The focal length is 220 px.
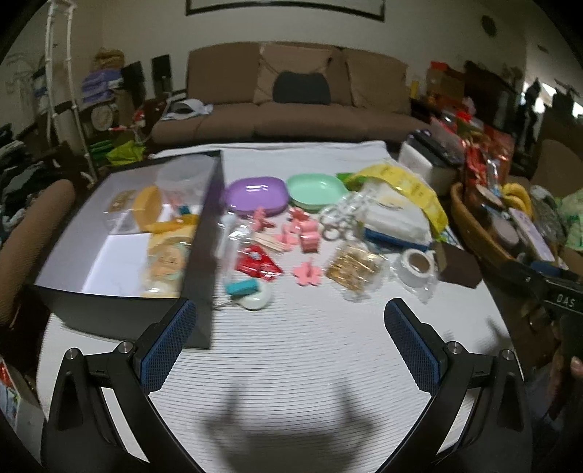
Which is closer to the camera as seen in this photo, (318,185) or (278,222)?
(278,222)

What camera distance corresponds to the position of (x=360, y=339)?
257 millimetres

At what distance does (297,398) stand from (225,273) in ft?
0.646

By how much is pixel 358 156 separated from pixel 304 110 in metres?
0.707

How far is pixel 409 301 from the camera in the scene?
0.295m

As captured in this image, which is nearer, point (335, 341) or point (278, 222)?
point (335, 341)

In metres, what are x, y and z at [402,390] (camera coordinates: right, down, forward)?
(0.137, 0.190, 0.199)

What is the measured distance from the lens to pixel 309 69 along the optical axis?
126.3 centimetres

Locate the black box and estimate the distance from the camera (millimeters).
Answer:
[204, 255], 259 millimeters

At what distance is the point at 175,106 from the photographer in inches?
40.89

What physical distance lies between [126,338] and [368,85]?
1.886 m

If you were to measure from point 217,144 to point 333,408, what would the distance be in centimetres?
74.3

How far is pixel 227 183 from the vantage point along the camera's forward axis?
52.2cm

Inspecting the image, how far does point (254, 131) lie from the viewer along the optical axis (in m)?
1.091

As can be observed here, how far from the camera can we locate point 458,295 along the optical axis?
0.966ft

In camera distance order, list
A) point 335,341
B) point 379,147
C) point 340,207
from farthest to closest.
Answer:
point 379,147 → point 340,207 → point 335,341

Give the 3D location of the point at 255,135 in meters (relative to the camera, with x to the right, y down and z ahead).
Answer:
(-0.183, -0.527, 1.103)

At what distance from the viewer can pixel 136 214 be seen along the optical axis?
35.5cm

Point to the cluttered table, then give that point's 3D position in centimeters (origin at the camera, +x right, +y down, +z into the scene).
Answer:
[292, 346], at (0.3, 13.7, 25.2)
